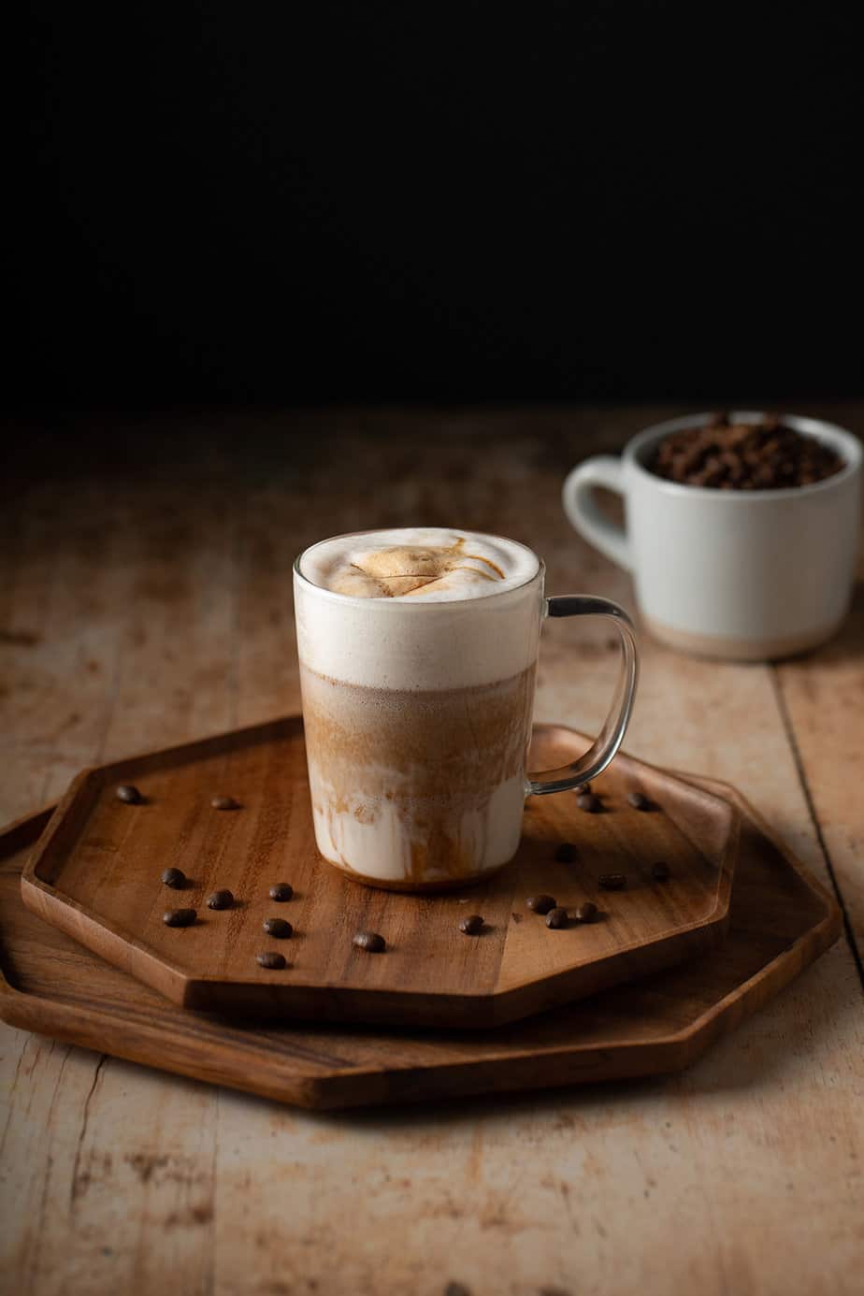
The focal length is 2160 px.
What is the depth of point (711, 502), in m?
0.907
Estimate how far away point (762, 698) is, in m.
0.904
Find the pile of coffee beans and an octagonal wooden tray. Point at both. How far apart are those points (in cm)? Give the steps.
Pile of coffee beans: pixel (743, 455), depth ~ 92.9 cm
Octagonal wooden tray: pixel (329, 909), depth ~ 67.5 cm
Offset across the image ~ 23.3 cm
Depth offset = 92.9 - 67.5 = 25.4 cm
Distance = sqrt(offset across the image**2 + depth offset**2) = sqrt(23.3**2 + 25.4**2) = 34.5 cm
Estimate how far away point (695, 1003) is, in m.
0.646
